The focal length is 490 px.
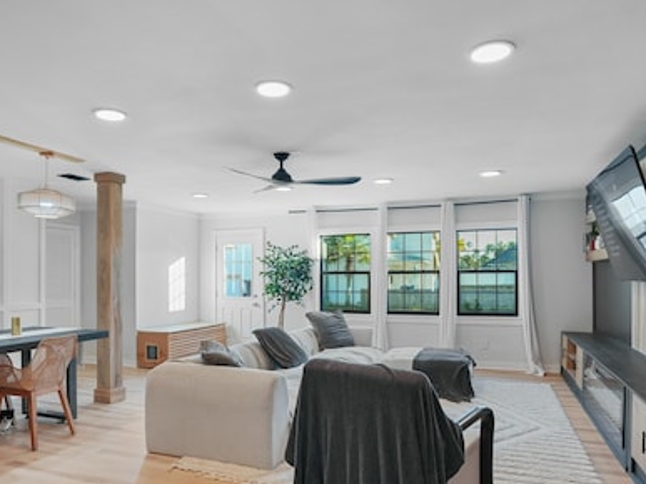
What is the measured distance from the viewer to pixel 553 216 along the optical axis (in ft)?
22.0

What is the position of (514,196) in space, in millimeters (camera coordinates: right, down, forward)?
(2561, -602, 6764)

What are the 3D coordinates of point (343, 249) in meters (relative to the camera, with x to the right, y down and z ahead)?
(0.30, 0.13, 7.71)

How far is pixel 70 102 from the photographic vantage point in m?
3.02

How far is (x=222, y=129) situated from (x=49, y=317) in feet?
15.3

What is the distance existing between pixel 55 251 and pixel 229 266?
2.72 meters

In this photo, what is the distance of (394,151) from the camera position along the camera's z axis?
4.35m

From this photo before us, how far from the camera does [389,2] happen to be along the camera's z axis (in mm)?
2001

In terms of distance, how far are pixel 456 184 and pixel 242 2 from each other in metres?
4.45

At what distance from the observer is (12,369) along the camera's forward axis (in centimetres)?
378

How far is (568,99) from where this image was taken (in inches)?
123

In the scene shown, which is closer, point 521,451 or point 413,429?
point 413,429

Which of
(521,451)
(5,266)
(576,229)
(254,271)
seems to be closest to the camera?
(521,451)

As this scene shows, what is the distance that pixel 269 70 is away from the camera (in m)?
2.62

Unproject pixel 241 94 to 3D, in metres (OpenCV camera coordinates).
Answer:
(-0.49, -0.87, 2.93)

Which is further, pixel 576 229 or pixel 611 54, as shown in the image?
pixel 576 229

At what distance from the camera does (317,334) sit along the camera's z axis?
5969 mm

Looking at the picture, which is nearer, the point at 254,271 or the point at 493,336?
the point at 493,336

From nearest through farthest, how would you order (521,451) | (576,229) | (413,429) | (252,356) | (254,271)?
(413,429)
(521,451)
(252,356)
(576,229)
(254,271)

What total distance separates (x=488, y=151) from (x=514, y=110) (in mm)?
1077

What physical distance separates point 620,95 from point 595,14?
118 centimetres

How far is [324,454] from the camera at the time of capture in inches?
94.1

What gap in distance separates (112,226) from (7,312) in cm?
171
